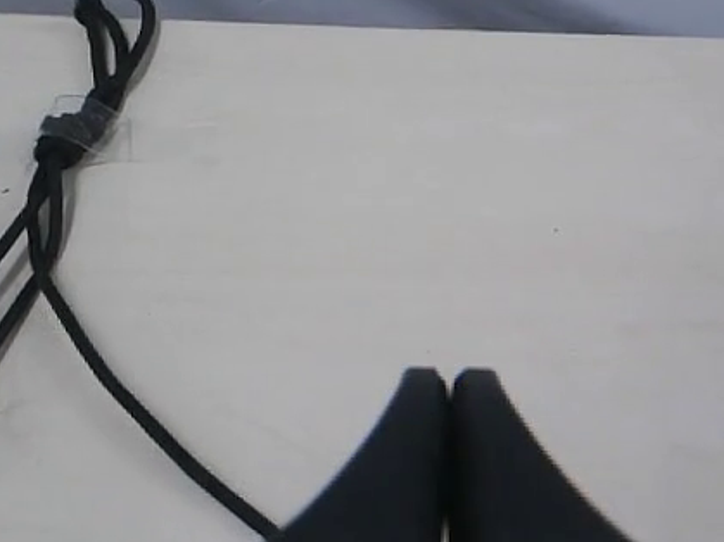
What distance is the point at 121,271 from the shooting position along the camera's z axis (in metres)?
0.442

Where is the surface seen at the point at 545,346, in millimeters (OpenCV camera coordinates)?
(84, 35, 389)

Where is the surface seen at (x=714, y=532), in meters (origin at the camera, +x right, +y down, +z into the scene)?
(0.138, 0.102, 0.334)

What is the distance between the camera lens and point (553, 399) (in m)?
0.374

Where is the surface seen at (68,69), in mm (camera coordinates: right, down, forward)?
(-181, -125, 538)

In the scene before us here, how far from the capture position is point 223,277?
0.433m

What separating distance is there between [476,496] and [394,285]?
333 mm

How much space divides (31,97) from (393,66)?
0.218m

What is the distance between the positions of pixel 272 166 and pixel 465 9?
0.445 m

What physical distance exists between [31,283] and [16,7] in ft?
2.009

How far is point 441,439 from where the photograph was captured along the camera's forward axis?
0.098 m

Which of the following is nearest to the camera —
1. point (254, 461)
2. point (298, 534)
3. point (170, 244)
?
point (298, 534)

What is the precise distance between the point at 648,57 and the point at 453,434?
44.6 centimetres

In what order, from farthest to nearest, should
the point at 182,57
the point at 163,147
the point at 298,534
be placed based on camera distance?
the point at 182,57 → the point at 163,147 → the point at 298,534

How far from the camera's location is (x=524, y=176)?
0.448 m

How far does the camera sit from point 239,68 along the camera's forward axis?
0.523 m

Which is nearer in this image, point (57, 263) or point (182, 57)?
point (57, 263)

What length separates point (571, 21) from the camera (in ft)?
2.660

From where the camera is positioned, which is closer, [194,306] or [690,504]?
[690,504]

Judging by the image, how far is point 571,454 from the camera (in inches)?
14.12

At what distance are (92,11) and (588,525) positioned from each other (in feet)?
1.789

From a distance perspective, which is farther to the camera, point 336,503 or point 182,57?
point 182,57

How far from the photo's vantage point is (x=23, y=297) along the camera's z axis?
43.7 cm
